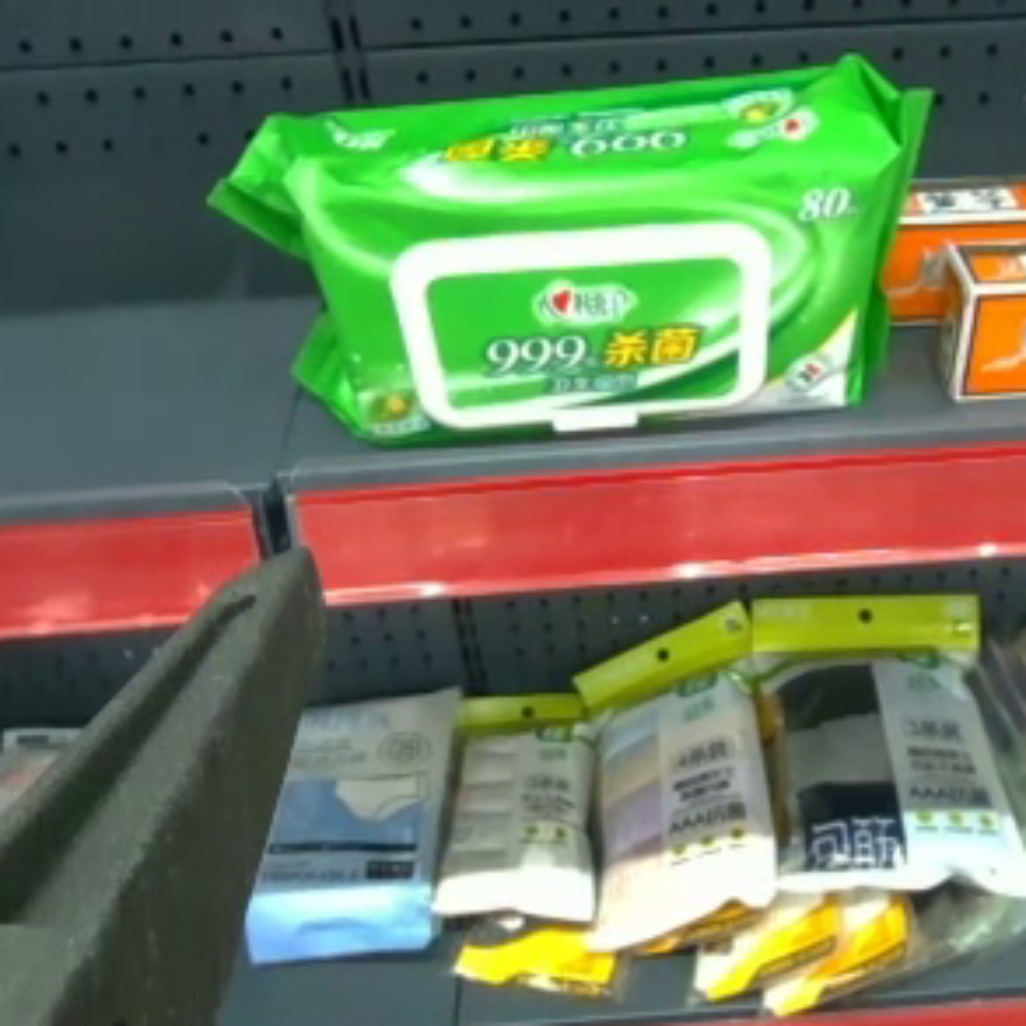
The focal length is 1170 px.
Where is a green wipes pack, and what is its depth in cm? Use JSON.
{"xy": [590, 250], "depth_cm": 34.1}
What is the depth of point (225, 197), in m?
0.357
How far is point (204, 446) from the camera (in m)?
0.414
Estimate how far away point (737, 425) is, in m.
0.404
